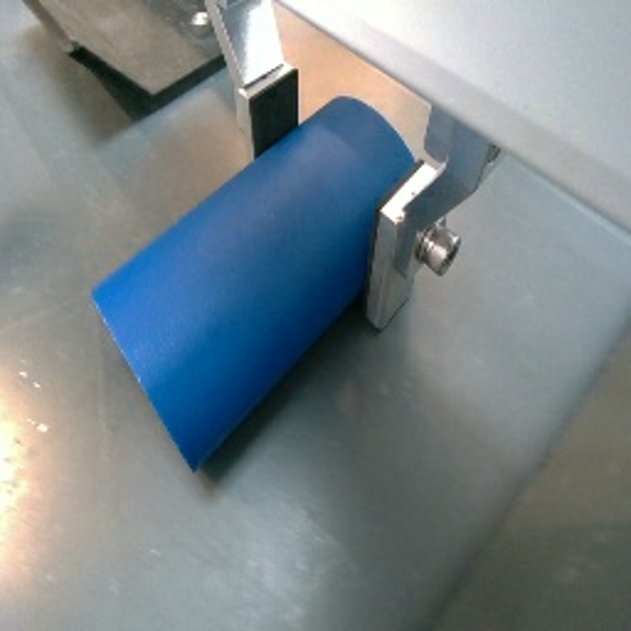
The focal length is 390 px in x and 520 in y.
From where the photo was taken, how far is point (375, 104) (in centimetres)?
19.4

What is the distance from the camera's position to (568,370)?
12.6 cm

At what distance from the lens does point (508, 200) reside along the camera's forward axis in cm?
16.1

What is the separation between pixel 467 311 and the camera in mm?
138

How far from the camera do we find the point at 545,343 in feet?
0.429

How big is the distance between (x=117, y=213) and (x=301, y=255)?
96 millimetres

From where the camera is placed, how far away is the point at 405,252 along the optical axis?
0.120 metres

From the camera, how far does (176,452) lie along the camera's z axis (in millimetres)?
120

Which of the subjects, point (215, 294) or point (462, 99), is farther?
point (215, 294)

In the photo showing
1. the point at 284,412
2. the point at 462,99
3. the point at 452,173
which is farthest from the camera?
the point at 284,412

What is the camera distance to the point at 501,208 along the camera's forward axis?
159 millimetres

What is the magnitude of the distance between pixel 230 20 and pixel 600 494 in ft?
0.495

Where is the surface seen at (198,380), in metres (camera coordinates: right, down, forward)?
(-0.031, 0.014, 0.108)

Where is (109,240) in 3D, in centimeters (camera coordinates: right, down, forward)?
(-8.4, -2.4, 16.1)

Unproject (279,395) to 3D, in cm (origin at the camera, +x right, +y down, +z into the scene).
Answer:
(-0.9, 2.0, 12.7)

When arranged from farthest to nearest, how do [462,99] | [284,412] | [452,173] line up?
1. [284,412]
2. [452,173]
3. [462,99]

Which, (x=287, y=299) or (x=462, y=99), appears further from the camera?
(x=287, y=299)

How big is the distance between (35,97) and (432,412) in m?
0.240

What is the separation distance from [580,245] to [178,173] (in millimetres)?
172

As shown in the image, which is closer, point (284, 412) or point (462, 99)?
point (462, 99)

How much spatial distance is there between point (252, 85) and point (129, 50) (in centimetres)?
12.0

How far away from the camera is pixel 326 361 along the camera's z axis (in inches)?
5.18

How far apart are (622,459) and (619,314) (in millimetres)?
60
